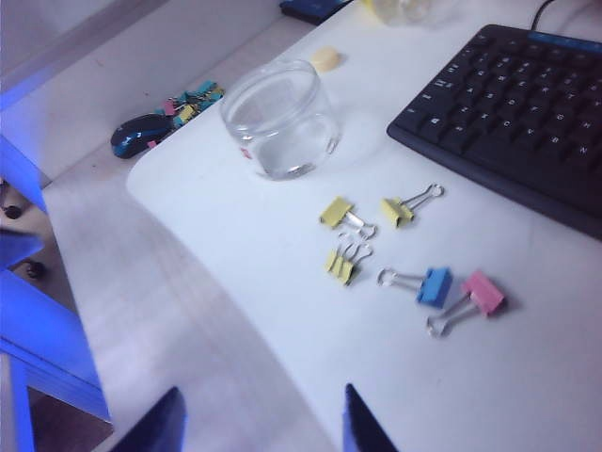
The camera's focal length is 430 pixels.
Quick one: in the image, is the keyboard at (528, 104) right of the yellow clips or left of it?

right

To be placed on the yellow clips, does the keyboard at (528, 104) have to go down or up in the frame?

down

